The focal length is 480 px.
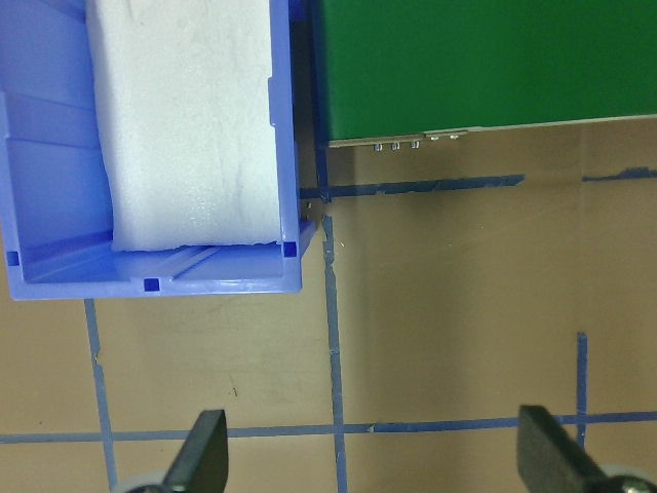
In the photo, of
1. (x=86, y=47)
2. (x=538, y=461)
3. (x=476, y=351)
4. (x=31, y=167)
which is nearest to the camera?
(x=538, y=461)

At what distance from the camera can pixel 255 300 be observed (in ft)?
1.525

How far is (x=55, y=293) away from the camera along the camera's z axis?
325mm

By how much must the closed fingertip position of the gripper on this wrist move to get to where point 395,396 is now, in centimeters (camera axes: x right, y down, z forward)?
(5.2, 9.1, 31.5)

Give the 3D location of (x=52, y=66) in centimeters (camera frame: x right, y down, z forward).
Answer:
(-21.3, -13.9, 36.3)

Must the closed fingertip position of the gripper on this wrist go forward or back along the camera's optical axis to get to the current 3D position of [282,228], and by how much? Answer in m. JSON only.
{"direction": "forward", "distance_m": 0.153}

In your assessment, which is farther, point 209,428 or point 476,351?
point 476,351

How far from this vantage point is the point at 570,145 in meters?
0.433

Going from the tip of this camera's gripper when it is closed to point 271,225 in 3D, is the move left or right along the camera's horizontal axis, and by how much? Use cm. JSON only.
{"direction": "left", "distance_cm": 6.5}

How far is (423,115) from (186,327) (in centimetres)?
29.9

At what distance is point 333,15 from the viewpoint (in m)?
0.353

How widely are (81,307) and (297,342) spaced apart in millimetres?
216

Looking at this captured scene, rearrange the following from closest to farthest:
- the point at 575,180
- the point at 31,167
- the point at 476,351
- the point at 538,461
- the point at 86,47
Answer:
1. the point at 538,461
2. the point at 31,167
3. the point at 86,47
4. the point at 575,180
5. the point at 476,351

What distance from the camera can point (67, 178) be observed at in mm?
373

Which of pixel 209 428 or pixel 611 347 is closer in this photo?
pixel 209 428

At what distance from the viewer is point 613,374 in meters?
0.466

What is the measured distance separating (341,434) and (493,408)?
6.08 inches

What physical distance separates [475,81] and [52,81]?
1.051 ft

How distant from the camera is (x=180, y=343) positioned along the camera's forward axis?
0.474m

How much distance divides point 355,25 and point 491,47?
10.2cm

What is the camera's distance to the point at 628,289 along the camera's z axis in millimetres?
452

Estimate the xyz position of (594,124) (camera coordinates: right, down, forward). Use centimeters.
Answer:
(23.8, -11.2, 43.0)

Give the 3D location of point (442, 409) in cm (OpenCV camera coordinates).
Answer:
(11.2, 16.1, 47.6)

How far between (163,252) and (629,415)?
0.477 m

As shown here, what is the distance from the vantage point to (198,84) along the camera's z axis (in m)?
0.403

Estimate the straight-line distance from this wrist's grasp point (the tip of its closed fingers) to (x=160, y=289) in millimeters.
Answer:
206

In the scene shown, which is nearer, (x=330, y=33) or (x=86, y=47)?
(x=330, y=33)
